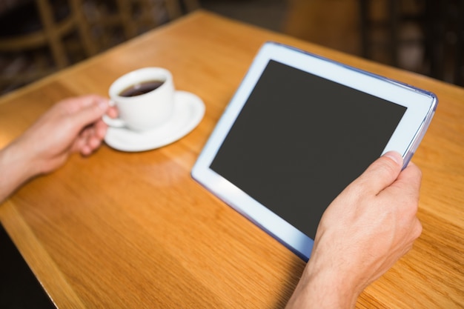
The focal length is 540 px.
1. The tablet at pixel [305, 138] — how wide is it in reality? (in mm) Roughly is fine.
About 242 millimeters.
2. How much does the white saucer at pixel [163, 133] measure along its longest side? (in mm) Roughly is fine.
About 133 millimeters.
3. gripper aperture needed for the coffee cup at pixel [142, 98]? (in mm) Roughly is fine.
About 82 millimeters.
